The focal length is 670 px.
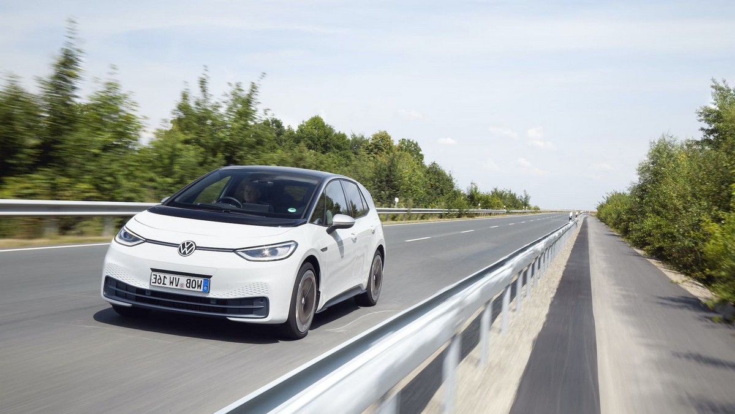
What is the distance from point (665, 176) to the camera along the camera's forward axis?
3209 centimetres

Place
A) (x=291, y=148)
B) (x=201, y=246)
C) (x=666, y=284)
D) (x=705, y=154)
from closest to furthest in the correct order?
1. (x=201, y=246)
2. (x=666, y=284)
3. (x=705, y=154)
4. (x=291, y=148)

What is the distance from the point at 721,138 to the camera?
2556cm

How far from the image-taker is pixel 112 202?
14797 millimetres

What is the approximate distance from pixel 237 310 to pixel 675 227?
19793 millimetres

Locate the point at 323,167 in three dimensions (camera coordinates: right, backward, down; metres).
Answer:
(-2.01, -30.09, -1.77)

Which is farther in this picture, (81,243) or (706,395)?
(81,243)

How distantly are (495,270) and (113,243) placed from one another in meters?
3.87

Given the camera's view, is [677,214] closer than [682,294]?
No

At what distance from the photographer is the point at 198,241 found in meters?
5.75

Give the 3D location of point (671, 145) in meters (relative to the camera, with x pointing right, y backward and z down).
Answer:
(20.91, -45.81, -4.21)

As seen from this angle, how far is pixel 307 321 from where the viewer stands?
21.2ft

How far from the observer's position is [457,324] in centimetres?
474

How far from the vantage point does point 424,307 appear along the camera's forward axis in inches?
180

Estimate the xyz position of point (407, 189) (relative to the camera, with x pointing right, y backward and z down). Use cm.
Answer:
(263, -4362, -116)

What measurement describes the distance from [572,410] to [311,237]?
2821 millimetres

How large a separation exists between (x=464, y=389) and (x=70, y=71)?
14.5 m

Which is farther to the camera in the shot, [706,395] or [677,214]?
[677,214]

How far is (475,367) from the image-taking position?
6.09 meters

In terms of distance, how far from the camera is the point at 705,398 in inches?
222

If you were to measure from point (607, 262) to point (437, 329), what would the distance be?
18443mm

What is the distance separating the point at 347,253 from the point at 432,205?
1796 inches

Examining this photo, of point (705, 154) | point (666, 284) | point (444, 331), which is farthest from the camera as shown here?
point (705, 154)
